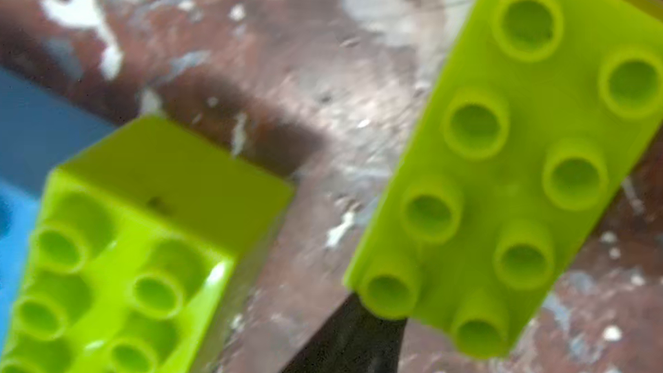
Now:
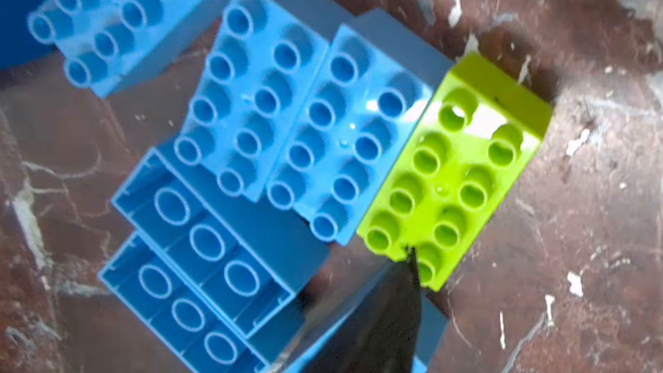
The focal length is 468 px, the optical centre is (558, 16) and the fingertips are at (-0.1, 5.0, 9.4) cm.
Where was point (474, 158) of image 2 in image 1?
[136, 295]
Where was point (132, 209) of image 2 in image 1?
out of view
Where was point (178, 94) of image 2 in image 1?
out of view
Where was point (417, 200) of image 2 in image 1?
[53, 370]
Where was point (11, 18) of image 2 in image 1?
out of view
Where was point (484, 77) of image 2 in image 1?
[144, 165]
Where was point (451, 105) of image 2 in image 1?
[51, 230]
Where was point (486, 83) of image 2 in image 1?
[136, 177]
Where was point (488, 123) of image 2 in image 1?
[138, 244]
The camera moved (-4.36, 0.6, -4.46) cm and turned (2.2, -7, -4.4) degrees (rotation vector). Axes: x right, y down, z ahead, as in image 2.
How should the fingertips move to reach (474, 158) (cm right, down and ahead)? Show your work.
Same point in image 1: (136, 295)
Lens distortion: small
With the camera's turn undone = (136, 295) rotated by (-2.2, 7, 4.4) degrees = (204, 262)
Disparity in x = 204 - 474 = -270 px
Pixels from centre = 204 - 558 = -354 px
Depth = (focal length * move right - pixels from centre * move ahead) / disparity = (468 * (-4.36) - (-354) * (-4.46)) / (-270) = (-2040.48 - 1578.84) / (-270) = -3619.32 / (-270) = 13.4 cm
Right of the camera ≈ -2.4 cm
Down from the camera ≈ 3.8 cm
From the fingertips = (right, down, depth) - fingertips = (-2.4, 3.8, 13.4) - (-0.1, 5.0, 9.4) = (-2.3, -1.2, 4.0) cm
Between the fingers? no
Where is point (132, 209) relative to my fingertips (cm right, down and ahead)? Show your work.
Same point in image 1: out of view, so can't triangulate
Estimated depth ≈ 15.9 cm
Right of the camera ≈ -14.5 cm
Down from the camera ≈ 6.1 cm
From the fingertips = (right, down, depth) - fingertips = (-14.5, 6.1, 15.9) - (-0.1, 5.0, 9.4) = (-14.4, 1.1, 6.5) cm
Between the fingers? no
